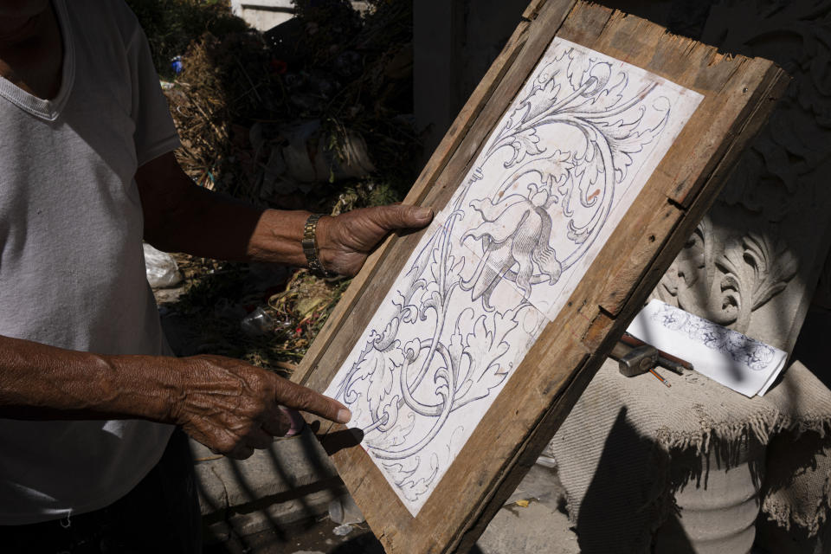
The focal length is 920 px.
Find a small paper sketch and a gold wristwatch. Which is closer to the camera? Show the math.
Small paper sketch: pixel (503, 256), depth ~ 82.8 cm
Gold wristwatch: pixel (313, 247), depth ~ 101.2 cm
Compare the depths: 82.8 < 101.2
Closer to the camera: small paper sketch
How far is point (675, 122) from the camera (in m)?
0.75
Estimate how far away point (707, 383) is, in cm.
125.9
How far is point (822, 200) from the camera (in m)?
1.20
